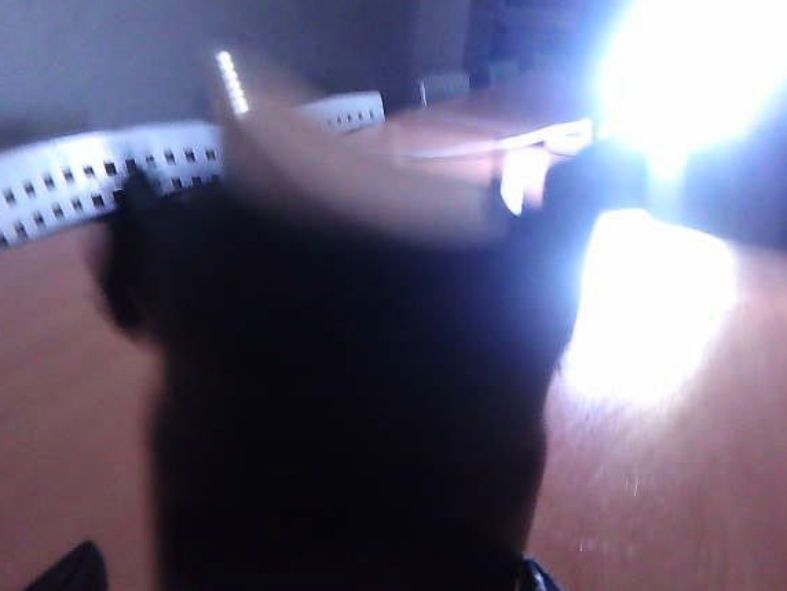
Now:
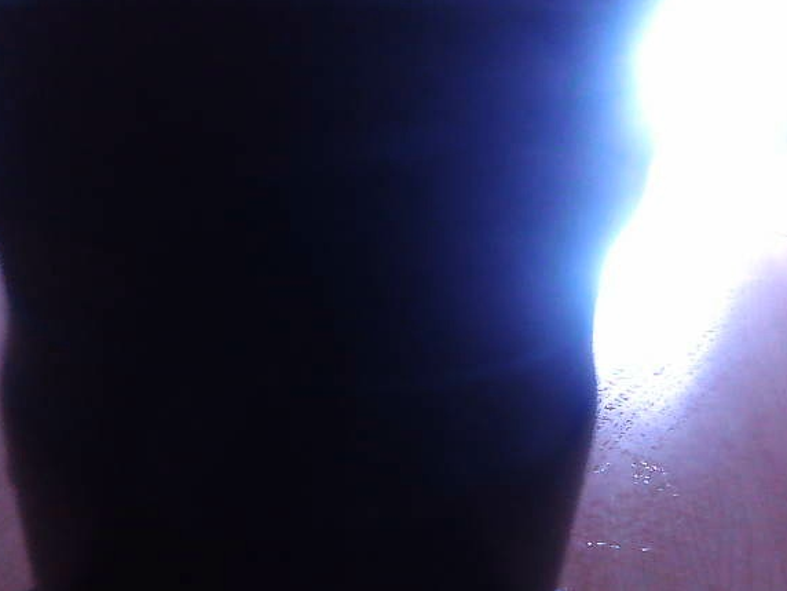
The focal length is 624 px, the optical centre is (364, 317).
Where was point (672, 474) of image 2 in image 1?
[659, 484]
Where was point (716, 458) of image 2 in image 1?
[700, 470]
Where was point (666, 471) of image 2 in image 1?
[654, 482]
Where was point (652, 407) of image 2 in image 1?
[644, 424]
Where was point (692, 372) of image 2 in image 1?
[684, 391]
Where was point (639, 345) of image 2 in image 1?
[635, 363]
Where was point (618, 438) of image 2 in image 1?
[610, 453]
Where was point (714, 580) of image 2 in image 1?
[692, 579]
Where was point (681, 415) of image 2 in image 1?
[671, 430]
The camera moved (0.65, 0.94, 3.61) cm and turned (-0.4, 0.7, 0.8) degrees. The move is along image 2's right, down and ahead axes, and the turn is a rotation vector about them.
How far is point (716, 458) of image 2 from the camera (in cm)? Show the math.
Match in image 1: (700, 470)
Lens distortion: small
With the camera's turn undone = (700, 470) rotated by (0.4, -0.7, -0.8) degrees = (692, 460)
Parallax in x = 692 − 716 = -24 px
Pixels from centre = 692 − 364 = 328 px
Depth = (focal length × move right − pixels from centre × move ahead) / parallax = (624 × 0.65 − 328 × 3.61) / (-24) = (405.6 − 1184.08) / (-24) = -778.48 / (-24) = 32.4 cm
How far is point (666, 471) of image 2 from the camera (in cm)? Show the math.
Match in image 1: (654, 482)
Lens distortion: small
With the camera's turn undone = (654, 482) rotated by (0.4, -0.7, -0.8) degrees = (646, 472)
Parallax in x = 646 − 666 = -20 px
Pixels from centre = 646 − 364 = 282 px
Depth = (focal length × move right − pixels from centre × move ahead) / parallax = (624 × 0.65 − 282 × 3.61) / (-20) = (405.6 − 1018.02) / (-20) = -612.42 / (-20) = 30.6 cm
